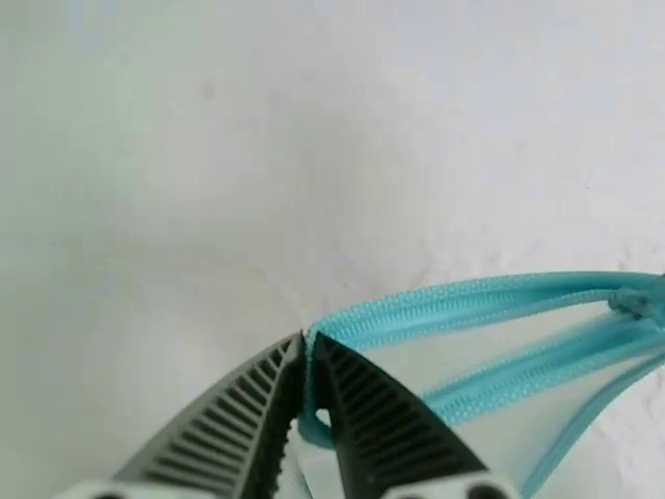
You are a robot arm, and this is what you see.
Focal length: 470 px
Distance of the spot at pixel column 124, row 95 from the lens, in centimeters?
about 33.0 centimeters
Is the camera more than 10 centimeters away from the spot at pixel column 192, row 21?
yes
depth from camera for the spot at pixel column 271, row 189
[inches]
about 12.2 inches
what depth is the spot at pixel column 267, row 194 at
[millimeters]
about 309 millimeters
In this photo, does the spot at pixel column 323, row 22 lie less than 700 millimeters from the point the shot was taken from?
yes
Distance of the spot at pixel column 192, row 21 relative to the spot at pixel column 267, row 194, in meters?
about 0.143 meters
